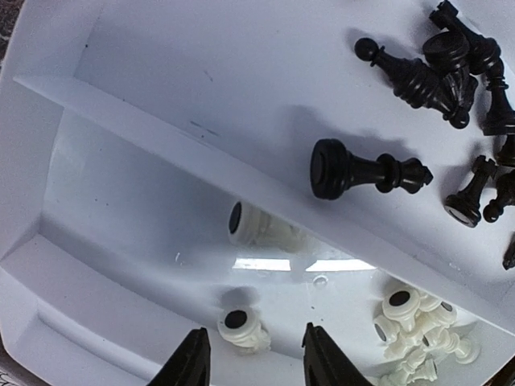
Q: How far does the white pawn located at (426, 373) sit to either side of the jaws?
A) right 11.0 centimeters B) left 11.0 centimeters
A: A
Q: Which side of the fingers is the white divided tray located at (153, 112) on, and how far over?
A) right 3.7 centimeters B) left 3.7 centimeters
A: B
Q: The white divided tray: still ahead of the fingertips after they advance 2 centimeters in the direction they face?
A) Yes B) No
A: A
